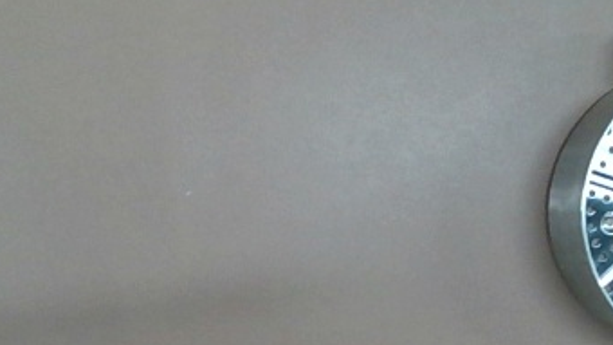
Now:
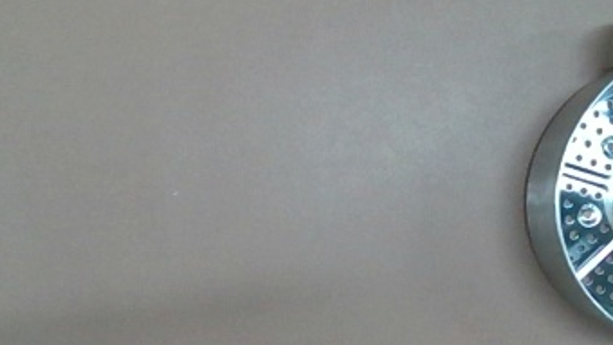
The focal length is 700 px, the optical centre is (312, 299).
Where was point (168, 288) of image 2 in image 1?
[179, 290]
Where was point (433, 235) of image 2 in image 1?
[452, 241]
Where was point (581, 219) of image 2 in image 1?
[603, 227]
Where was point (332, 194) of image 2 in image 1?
[349, 196]
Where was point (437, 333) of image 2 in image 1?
[453, 341]
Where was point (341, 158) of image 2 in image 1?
[359, 159]
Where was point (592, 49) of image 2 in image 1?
out of view
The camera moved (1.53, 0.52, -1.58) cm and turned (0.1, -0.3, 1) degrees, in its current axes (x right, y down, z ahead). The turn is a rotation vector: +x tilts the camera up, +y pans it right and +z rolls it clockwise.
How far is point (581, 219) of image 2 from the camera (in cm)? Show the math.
Match in image 1: (603, 227)
Lens distortion: small
Without the rotation = (603, 227) rotated by (-0.1, 0.3, -1) degrees = (606, 223)
Parallax in x = 606 − 581 = 25 px
Pixels from centre = 606 − 312 = 294 px
Depth = (focal length × move right − pixels from centre × move ahead) / parallax = (700 × 1.53 − 294 × (-1.58)) / 25 = (1071 − (-464.52)) / 25 = 1535.52 / 25 = 61.4 cm
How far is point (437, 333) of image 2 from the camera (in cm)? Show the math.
Match in image 1: (453, 341)
Lens distortion: small
Without the rotation = (453, 341) rotated by (-0.1, 0.3, -1) degrees = (458, 340)
Parallax in x = 458 − 437 = 21 px
Pixels from centre = 458 − 312 = 146 px
Depth = (focal length × move right − pixels from centre × move ahead) / parallax = (700 × 1.53 − 146 × (-1.58)) / 21 = (1071 − (-230.68)) / 21 = 1301.68 / 21 = 62.0 cm
